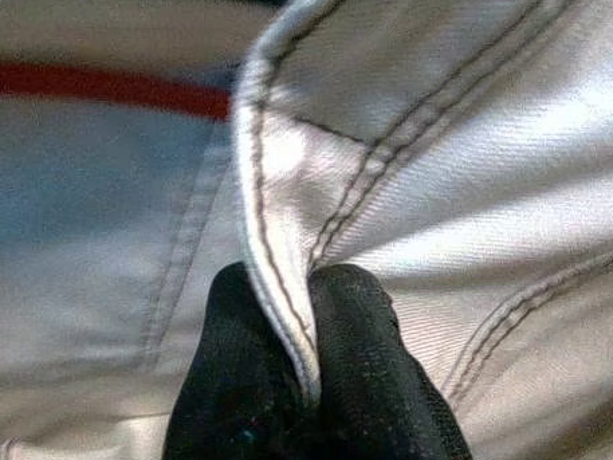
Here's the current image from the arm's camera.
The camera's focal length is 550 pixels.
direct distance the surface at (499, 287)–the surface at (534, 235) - 14 mm.
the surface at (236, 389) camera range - 59 mm.
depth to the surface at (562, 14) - 74 mm.
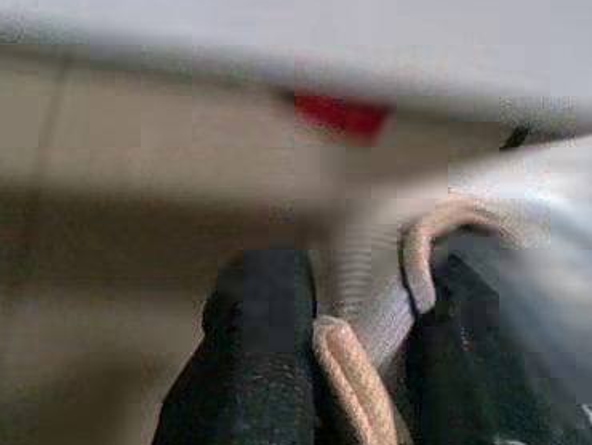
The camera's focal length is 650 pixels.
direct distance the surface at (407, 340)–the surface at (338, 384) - 12 mm.
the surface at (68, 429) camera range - 848 mm.
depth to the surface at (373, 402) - 66 mm.
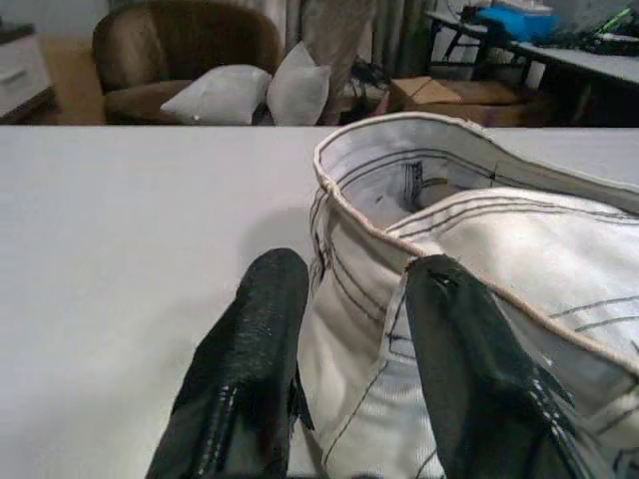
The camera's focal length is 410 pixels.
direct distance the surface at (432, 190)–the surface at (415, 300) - 177 mm.
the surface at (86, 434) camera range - 178 mm.
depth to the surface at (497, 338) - 66 mm.
